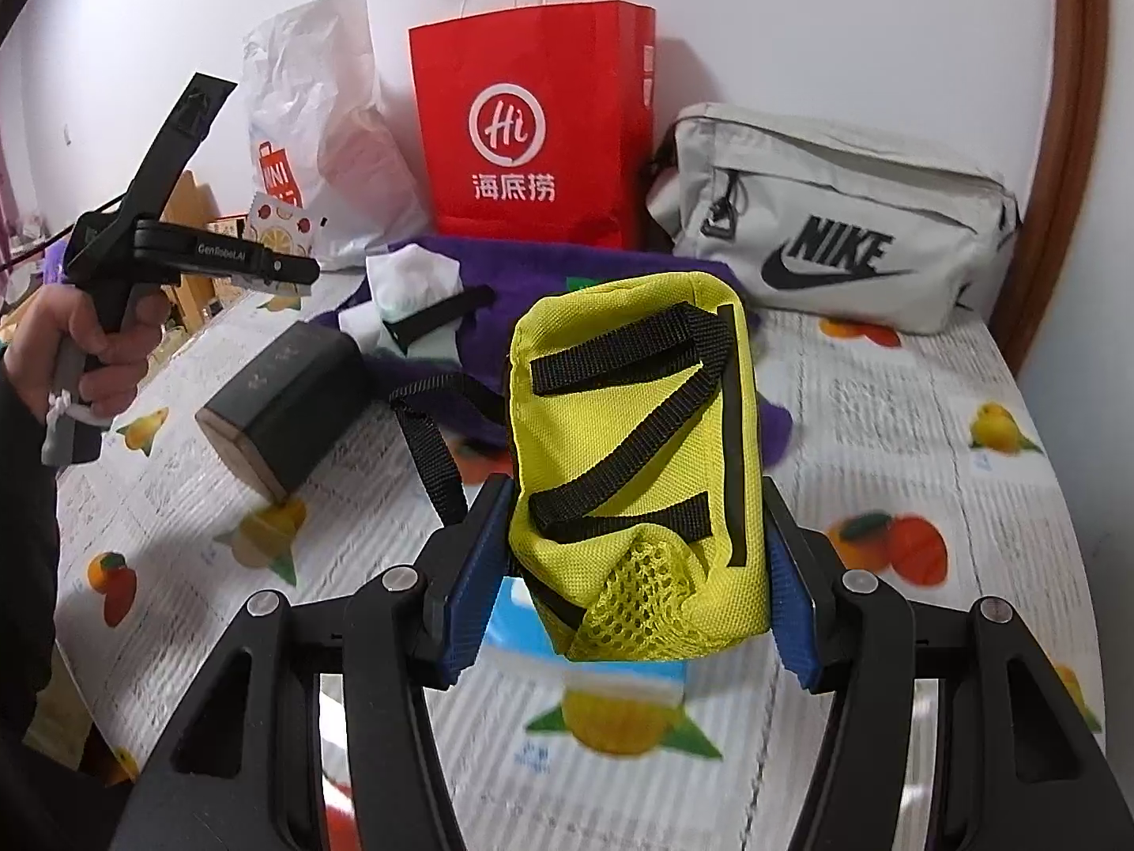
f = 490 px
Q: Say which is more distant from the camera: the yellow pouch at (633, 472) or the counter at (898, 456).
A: counter
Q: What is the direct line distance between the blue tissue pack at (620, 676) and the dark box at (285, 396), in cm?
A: 25.8
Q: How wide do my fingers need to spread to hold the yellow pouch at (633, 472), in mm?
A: 57
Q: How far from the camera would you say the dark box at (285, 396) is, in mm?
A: 255
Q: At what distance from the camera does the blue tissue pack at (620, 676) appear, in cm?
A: 15.2
